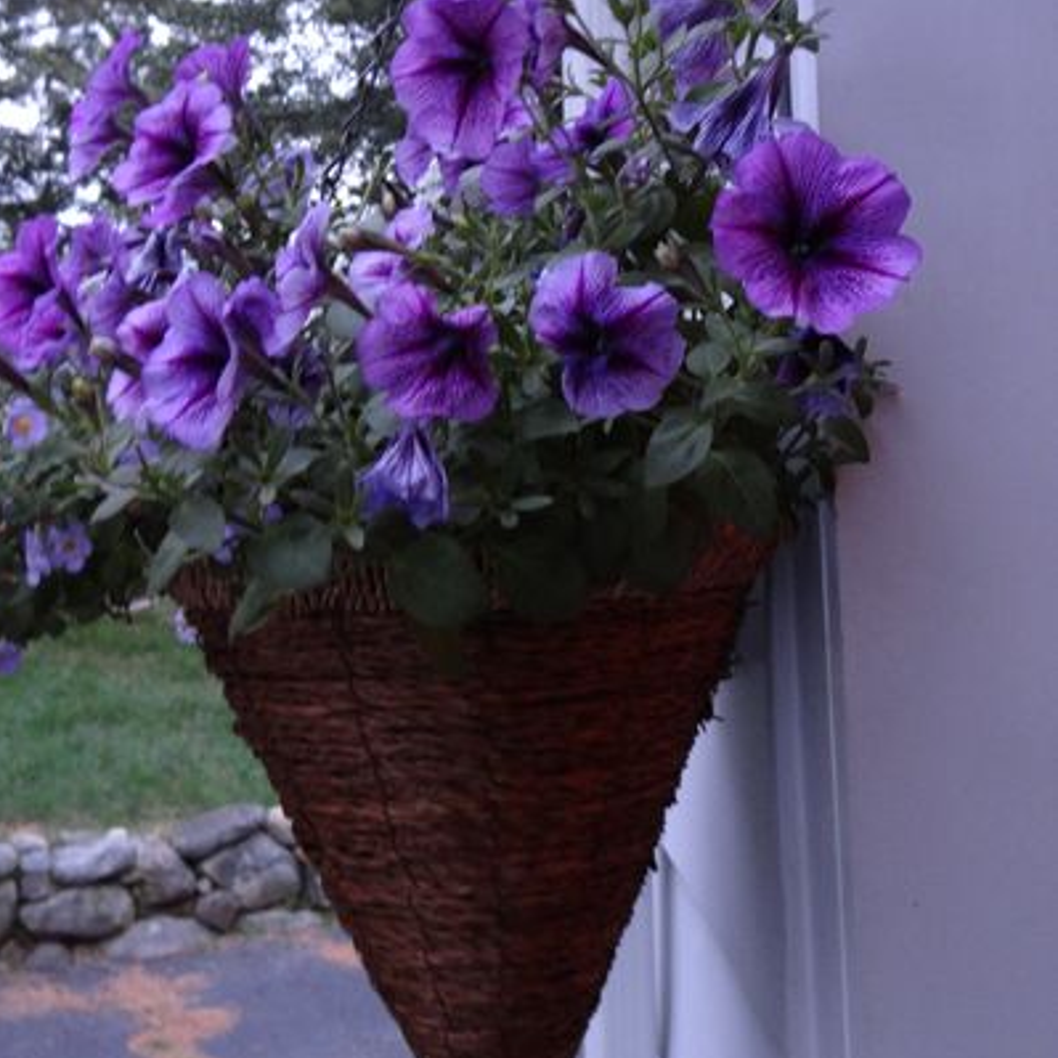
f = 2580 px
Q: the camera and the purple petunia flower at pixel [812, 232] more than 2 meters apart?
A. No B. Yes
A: A. No
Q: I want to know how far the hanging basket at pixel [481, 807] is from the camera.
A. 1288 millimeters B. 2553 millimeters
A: A. 1288 millimeters
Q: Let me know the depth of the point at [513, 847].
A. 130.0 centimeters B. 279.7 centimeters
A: A. 130.0 centimeters
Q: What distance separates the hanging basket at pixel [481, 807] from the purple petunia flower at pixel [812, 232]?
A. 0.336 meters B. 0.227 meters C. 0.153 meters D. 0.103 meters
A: A. 0.336 meters
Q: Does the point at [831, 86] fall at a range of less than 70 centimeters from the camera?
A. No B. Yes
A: A. No
